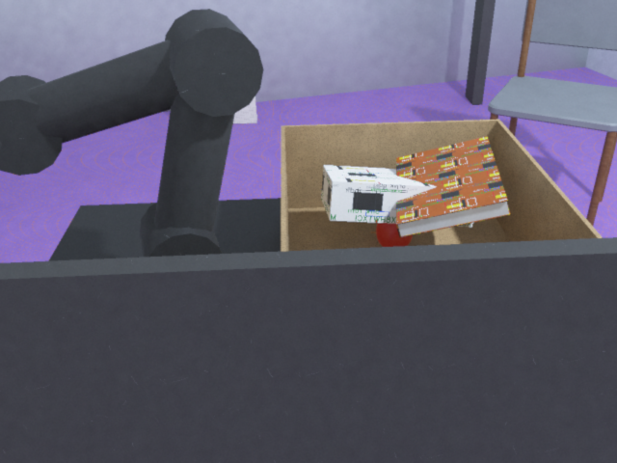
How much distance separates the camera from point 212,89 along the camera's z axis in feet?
2.49

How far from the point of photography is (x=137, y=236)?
3.690ft

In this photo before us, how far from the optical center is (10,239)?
2313 mm

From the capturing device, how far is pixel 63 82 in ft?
2.73

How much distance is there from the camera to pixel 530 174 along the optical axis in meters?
0.97

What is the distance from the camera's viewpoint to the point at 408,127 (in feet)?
3.69

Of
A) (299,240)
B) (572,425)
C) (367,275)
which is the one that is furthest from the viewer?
(299,240)

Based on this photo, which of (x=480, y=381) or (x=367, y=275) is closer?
(x=367, y=275)

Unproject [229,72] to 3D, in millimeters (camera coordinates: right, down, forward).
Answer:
(-96, -194, 756)

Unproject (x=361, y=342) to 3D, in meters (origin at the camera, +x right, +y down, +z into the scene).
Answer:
(0.038, 0.081, 0.450)

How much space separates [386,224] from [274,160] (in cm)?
191.6

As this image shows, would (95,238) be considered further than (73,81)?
Yes

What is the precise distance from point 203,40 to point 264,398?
444mm

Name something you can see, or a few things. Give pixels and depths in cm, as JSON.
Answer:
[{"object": "book", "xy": [455, 189], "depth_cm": 92.7}]

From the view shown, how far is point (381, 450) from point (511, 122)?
2.23 meters

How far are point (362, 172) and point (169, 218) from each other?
0.35m

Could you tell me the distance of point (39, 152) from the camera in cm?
86.4

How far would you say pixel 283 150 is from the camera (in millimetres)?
1019
